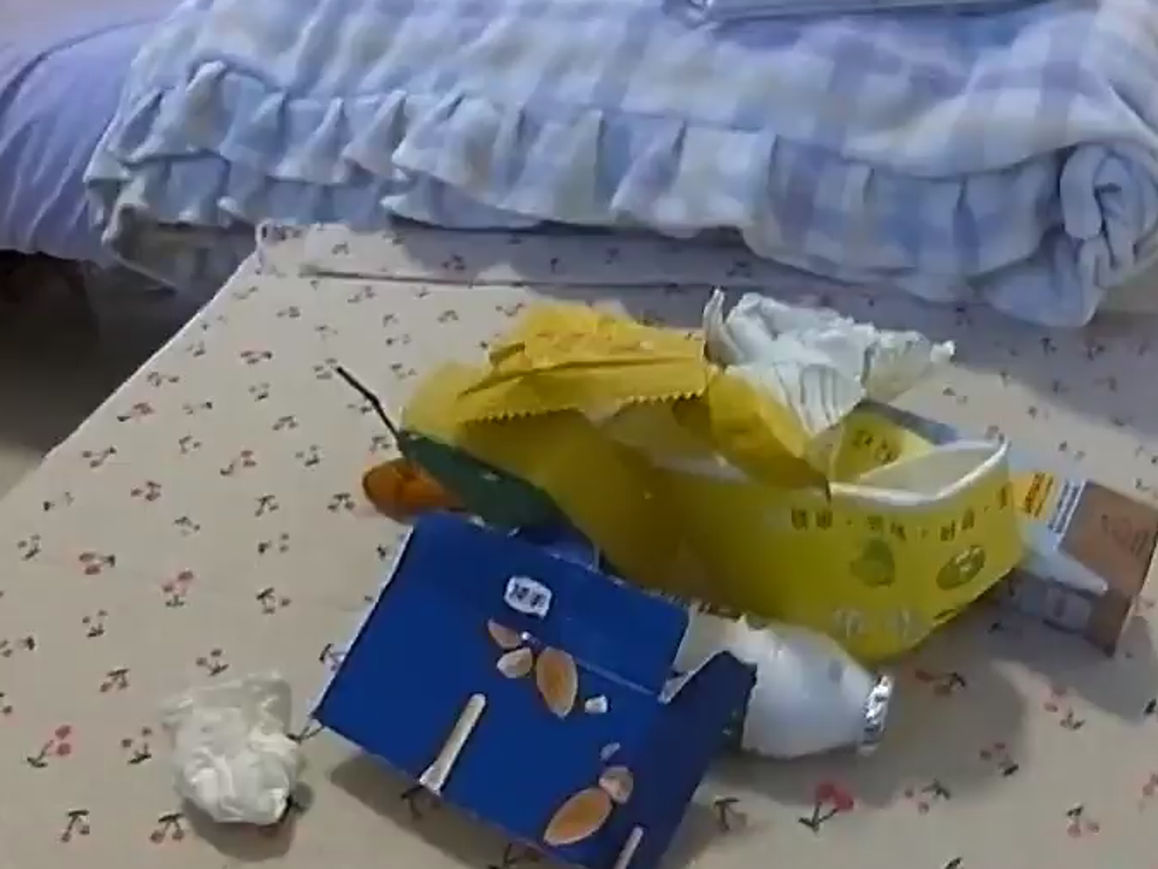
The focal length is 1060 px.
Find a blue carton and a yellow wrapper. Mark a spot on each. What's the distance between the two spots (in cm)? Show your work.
Blue carton: at (537, 711), depth ~ 27.0 cm
Yellow wrapper: at (594, 370), depth ~ 26.7 cm
Offset in the image plane ~ 8.8 cm
Depth offset = 27.0 - 26.7 = 0.3 cm
Total distance = sqrt(offset in the image plane**2 + depth offset**2) = sqrt(8.8**2 + 0.3**2) = 8.8 cm
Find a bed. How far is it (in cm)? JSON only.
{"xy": [599, 64], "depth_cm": 49.6}
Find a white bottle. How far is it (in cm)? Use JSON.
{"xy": [807, 694], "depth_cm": 28.3}
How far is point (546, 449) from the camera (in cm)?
28.0
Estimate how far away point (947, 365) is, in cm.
48.2
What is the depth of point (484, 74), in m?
0.52
